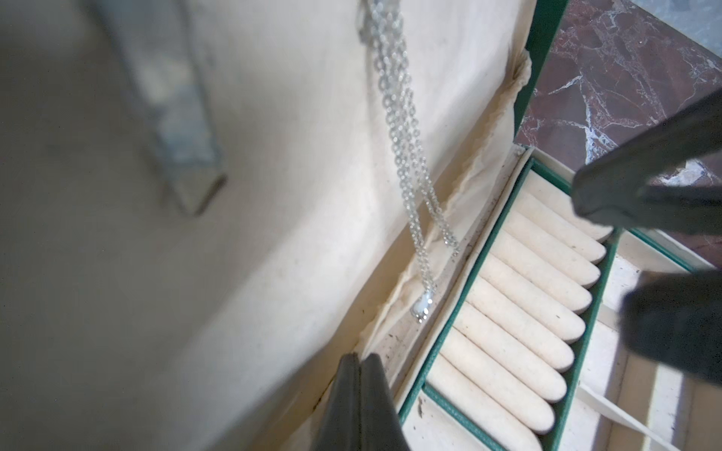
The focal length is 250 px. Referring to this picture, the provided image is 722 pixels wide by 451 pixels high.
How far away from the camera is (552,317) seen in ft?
0.463

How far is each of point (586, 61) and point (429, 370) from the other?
382 mm

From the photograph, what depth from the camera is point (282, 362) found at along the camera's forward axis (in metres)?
0.075

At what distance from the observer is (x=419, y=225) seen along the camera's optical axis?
0.104 metres

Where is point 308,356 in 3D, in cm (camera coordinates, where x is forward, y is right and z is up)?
(8.8, -1.8, -4.3)

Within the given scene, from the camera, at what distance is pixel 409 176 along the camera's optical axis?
85mm

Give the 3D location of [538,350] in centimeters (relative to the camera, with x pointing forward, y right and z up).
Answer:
(13.5, 9.5, -6.3)

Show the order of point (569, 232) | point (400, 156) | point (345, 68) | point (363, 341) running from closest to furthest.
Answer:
1. point (345, 68)
2. point (400, 156)
3. point (363, 341)
4. point (569, 232)

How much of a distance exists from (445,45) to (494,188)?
10.6 centimetres

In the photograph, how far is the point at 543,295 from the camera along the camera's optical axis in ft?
0.473

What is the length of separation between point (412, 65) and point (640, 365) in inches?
7.79

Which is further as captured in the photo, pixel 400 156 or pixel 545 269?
pixel 545 269

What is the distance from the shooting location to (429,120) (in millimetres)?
85

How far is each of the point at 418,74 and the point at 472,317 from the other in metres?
0.117

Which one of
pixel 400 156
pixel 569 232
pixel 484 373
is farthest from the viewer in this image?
pixel 569 232

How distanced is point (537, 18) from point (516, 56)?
0.015 meters

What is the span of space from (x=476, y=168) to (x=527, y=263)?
66 millimetres

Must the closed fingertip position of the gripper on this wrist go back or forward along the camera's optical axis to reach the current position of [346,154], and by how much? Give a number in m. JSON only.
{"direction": "back", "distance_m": 0.036}

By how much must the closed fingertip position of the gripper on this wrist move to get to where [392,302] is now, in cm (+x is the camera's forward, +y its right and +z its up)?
(0.3, 1.3, 2.2)

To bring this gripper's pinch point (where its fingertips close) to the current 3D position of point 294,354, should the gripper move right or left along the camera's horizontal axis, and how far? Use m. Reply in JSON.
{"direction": "left", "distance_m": 0.021}

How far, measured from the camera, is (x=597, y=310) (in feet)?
0.467

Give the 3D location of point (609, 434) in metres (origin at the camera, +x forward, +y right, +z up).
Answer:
(0.134, 0.132, -0.104)

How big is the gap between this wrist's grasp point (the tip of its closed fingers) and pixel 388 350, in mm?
33

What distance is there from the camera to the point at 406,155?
77 millimetres

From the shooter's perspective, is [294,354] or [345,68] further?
[294,354]

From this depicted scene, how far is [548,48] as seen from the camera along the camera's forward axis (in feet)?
0.405

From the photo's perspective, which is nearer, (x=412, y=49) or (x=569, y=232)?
(x=412, y=49)
